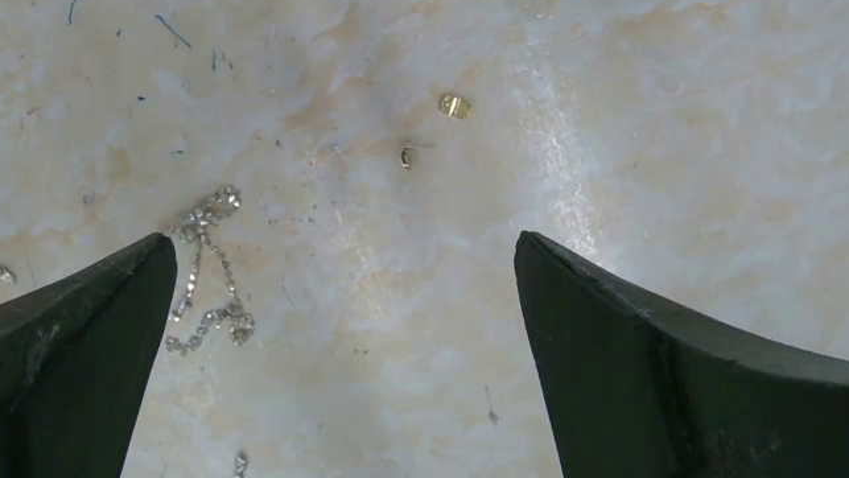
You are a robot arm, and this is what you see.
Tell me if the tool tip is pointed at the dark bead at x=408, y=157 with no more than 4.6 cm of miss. No
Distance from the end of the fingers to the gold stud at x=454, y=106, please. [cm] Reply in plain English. The gap is 15.0 cm.
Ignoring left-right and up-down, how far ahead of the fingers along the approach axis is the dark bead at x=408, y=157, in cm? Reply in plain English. Close to 10.8 cm.
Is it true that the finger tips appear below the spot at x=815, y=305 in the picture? No.
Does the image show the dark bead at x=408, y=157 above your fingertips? Yes.
